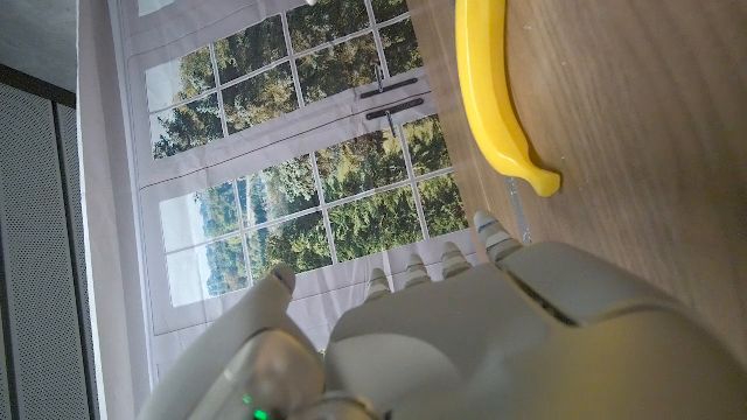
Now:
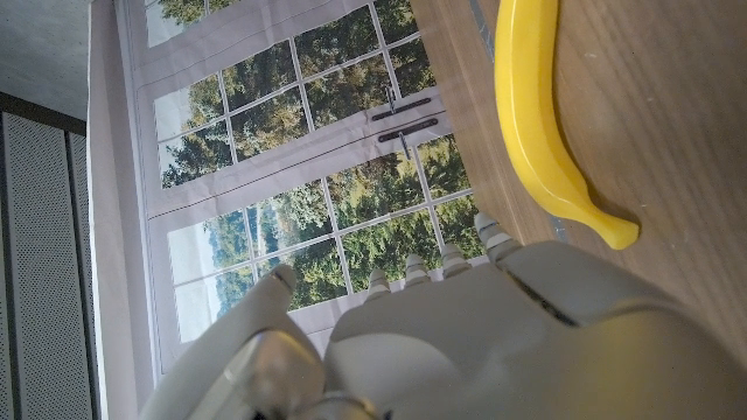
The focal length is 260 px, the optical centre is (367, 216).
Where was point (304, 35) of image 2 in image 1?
[295, 10]
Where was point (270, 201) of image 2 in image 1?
[259, 174]
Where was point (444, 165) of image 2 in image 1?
[427, 143]
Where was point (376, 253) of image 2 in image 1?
[360, 226]
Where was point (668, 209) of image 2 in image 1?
[577, 157]
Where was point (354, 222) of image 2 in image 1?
[340, 196]
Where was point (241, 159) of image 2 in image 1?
[231, 132]
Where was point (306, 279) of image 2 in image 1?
[293, 249]
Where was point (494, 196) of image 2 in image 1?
[470, 174]
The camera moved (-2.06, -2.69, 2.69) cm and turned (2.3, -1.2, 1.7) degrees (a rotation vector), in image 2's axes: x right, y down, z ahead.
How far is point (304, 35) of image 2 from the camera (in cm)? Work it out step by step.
Same point in image 1: (295, 10)
Lens distortion: small, but non-square pixels can throw off triangulation
Depth by eye: about 61.3 cm
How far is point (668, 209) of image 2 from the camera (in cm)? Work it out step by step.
Same point in image 1: (577, 157)
Lens distortion: small
With the camera's turn undone = (577, 157) rotated by (-2.3, 1.2, -1.7) degrees = (583, 161)
Shift in x = 583 - 668 = -85 px
Pixels from centre = 583 - 367 = 216 px
Depth = (focal length * move right - pixels from centre * move ahead) / shift = (260 * (-2.06) - 216 * 2.69) / (-85) = (-535.6 - 581.04) / (-85) = -1116.64 / (-85) = 13.1 cm
